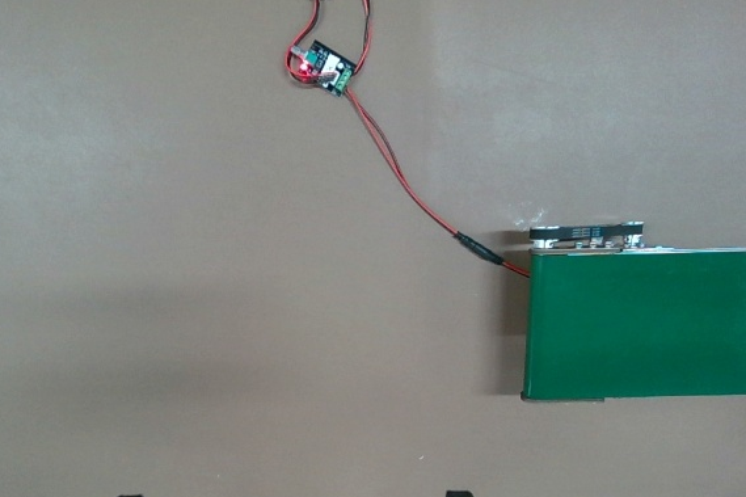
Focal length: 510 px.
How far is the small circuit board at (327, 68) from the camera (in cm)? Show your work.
True size ≈ 5.1 cm
Edge pixels: (304, 55), (348, 81)
Apparent size = √((348 - 304)² + (81 - 55)²) = 51 px
Depth = focal length · true size / apparent size = 510 · 5.1 / 51 = 51.0 cm
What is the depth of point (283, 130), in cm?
52.9
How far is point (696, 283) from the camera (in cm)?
48.9
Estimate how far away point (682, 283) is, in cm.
48.9
